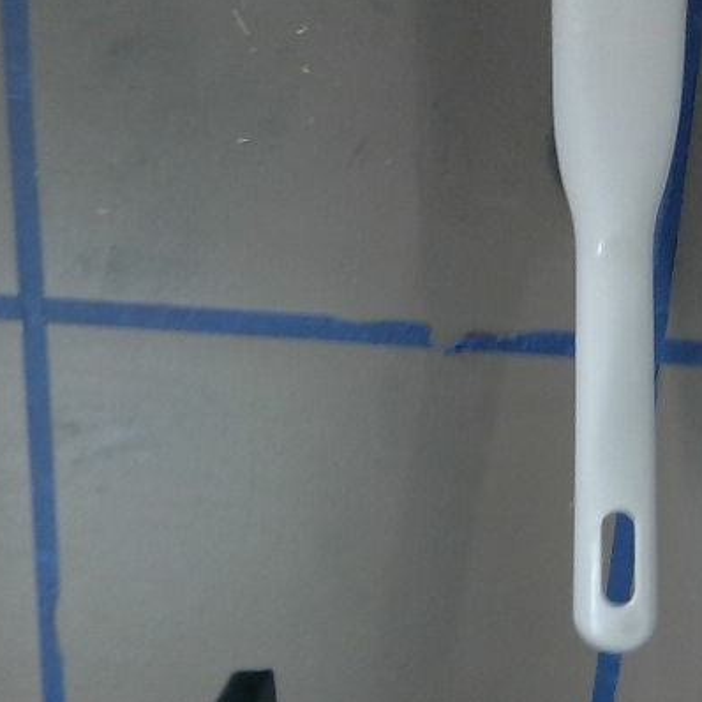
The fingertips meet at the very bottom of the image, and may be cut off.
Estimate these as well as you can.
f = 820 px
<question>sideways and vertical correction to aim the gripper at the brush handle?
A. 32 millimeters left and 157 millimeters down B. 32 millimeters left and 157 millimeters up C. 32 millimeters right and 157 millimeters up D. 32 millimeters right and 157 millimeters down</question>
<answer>C. 32 millimeters right and 157 millimeters up</answer>
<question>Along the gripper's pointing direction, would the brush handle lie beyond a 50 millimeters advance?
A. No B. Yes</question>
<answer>B. Yes</answer>
